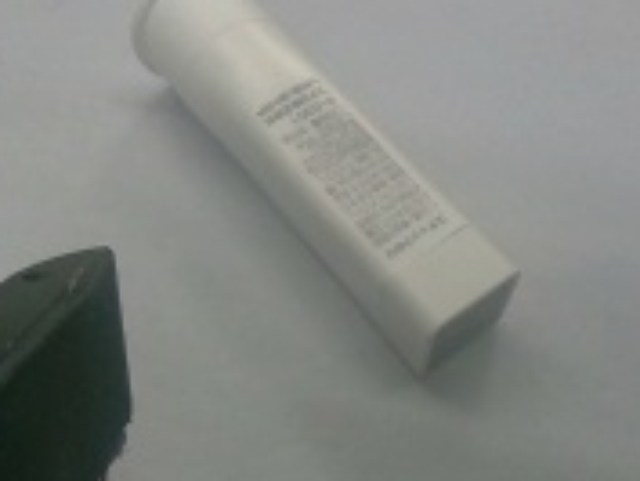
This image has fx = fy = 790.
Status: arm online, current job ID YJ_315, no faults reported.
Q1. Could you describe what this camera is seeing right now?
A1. A white, elongated container with a block of small printed text lies diagonally on a plain, pale surface. A dark gripper finger pokes in at the lower left. The picture is rather blurry, so the printing can't be read clearly.

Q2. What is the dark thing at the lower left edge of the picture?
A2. It looks like one of the gripper's own fingers.

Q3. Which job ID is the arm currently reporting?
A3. The current job ID is YJ_315.

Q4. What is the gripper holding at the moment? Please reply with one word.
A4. Nothing

Q5. Work out how far the tube at [327, 164] is from the surface at [630, 475]. Round it.
A5. 7cm

